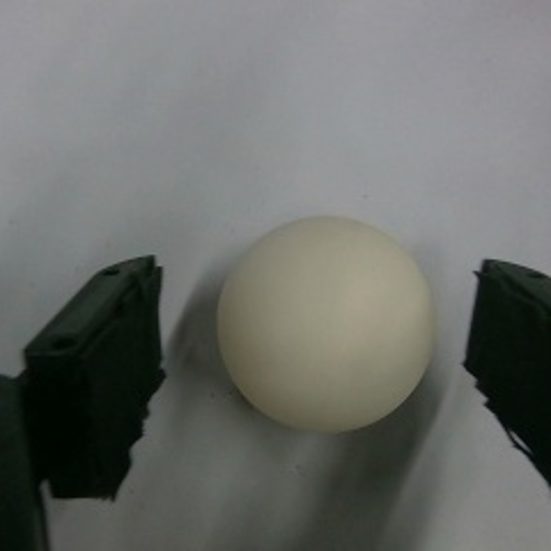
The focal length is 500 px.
### What width must the gripper clear to close on the cream-white ball at (327, 301)? No need to be exact.
Probably around 4 cm.

